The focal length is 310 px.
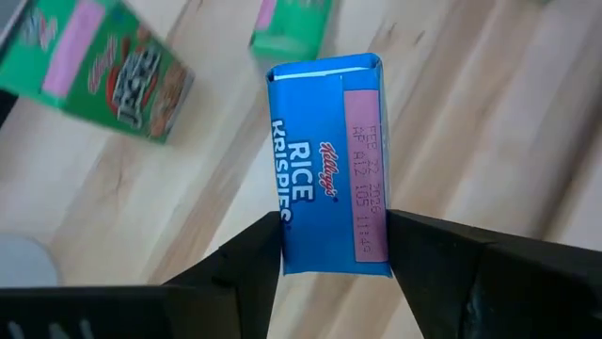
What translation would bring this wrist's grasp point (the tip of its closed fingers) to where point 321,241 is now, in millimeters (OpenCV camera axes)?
(-4, 3, -11)

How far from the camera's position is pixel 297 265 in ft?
0.330

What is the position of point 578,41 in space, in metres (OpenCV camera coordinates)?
(0.263, -0.124, 0.288)

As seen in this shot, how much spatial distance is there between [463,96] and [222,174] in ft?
0.779

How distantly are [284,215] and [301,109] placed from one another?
0.034 m

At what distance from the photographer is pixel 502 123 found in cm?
28.3

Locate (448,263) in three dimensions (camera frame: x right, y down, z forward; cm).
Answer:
(3.2, 2.0, 6.6)

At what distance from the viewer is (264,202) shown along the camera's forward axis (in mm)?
280

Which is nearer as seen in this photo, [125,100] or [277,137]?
[277,137]

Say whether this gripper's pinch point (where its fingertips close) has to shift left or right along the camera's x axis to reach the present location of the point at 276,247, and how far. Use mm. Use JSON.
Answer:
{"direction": "left", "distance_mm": 19}

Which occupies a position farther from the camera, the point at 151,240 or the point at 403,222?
the point at 151,240

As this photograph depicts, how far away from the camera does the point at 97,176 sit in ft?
0.927

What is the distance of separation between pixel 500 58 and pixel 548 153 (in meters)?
0.099

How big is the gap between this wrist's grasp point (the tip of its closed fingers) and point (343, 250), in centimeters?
1.3

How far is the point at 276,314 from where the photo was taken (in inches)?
10.75

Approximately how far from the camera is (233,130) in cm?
28.5

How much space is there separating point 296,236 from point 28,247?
312 mm

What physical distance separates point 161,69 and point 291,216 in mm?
198

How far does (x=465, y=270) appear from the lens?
2.39 inches

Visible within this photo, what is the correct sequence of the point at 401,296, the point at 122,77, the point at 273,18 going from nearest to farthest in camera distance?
the point at 273,18 → the point at 122,77 → the point at 401,296

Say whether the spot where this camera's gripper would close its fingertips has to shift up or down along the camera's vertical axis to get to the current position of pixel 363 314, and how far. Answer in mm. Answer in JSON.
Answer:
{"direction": "down", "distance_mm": 108}

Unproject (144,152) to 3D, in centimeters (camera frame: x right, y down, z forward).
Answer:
(-14.9, -1.9, 28.4)

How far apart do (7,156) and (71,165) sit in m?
0.060

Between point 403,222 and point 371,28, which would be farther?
point 371,28

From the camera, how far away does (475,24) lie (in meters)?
0.290

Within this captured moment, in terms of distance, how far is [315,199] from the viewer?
9.7 centimetres

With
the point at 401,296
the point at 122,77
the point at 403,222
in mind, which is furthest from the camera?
the point at 401,296
